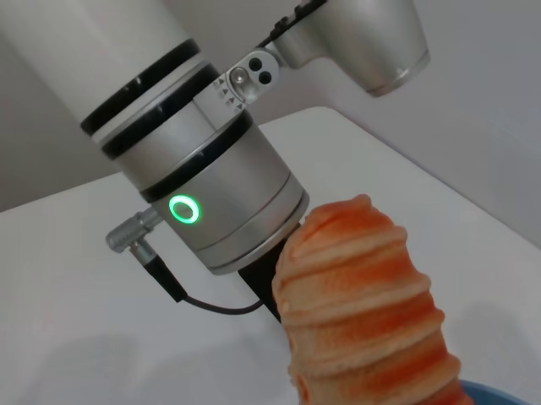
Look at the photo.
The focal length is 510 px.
How much depth separates point [80, 324] from point [243, 29]?
=> Approximately 30.4 centimeters
How much depth separates point [87, 367] from point [497, 191]?
=> Approximately 7.2 centimeters
How much depth separates point [472, 21] from point [446, 217]?
=> Approximately 7.8 centimeters
What's the distance to point [464, 209] from the camera position?
=> Approximately 52.3 centimeters
How far would I have to move to get from point [464, 209] to point [472, 21] in a straight line?
=> Approximately 18.3 centimeters
